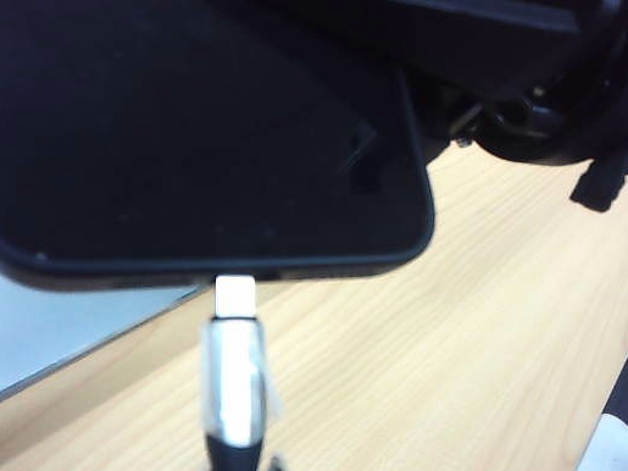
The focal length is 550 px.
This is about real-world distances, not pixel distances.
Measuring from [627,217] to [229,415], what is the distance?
0.590 metres

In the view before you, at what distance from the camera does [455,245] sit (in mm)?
380

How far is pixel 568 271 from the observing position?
448mm

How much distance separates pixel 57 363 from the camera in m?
0.183

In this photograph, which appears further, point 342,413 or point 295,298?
point 295,298

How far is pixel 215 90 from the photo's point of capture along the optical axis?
0.095 meters

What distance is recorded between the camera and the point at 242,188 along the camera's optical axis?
0.295ft

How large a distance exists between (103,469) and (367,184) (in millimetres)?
151

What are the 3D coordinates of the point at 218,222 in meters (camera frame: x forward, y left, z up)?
(0.086, 0.015, 0.002)

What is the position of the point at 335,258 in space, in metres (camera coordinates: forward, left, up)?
(0.093, -0.004, -0.004)

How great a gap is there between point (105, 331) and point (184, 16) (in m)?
0.133

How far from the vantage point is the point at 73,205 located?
7.7 centimetres

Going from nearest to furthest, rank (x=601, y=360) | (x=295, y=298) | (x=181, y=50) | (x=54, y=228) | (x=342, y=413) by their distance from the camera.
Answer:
(x=54, y=228), (x=181, y=50), (x=342, y=413), (x=295, y=298), (x=601, y=360)

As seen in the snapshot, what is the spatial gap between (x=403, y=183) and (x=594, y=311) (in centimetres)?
39.4

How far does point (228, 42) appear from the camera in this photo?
3.93 inches

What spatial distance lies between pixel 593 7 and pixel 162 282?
0.086 metres

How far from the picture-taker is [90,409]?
0.646 feet

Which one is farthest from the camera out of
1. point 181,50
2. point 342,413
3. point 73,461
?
point 342,413

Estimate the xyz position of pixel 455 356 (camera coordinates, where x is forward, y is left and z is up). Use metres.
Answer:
(0.321, -0.082, -0.070)

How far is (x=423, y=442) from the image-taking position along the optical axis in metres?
0.275

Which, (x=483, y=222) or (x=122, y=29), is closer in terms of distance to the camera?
(x=122, y=29)

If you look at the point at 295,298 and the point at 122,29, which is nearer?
the point at 122,29

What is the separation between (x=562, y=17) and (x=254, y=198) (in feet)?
0.209
